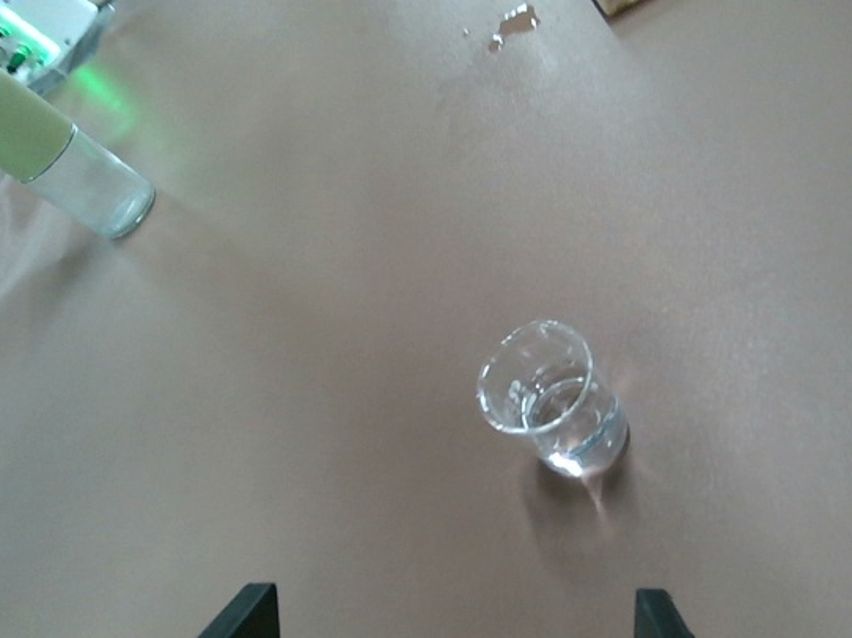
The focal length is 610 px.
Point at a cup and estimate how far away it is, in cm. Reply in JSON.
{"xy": [546, 393], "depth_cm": 27.0}
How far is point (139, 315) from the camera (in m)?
0.506
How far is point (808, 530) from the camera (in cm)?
22.2
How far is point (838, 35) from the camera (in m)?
0.319
